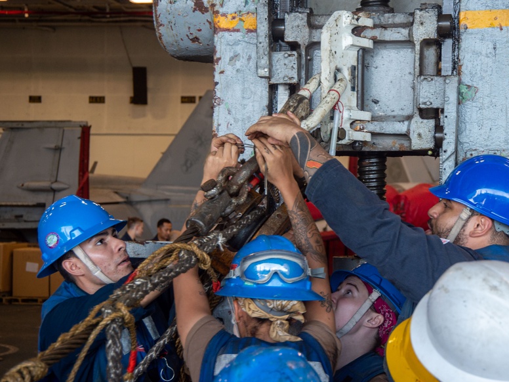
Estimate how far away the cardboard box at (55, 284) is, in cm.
1057.8
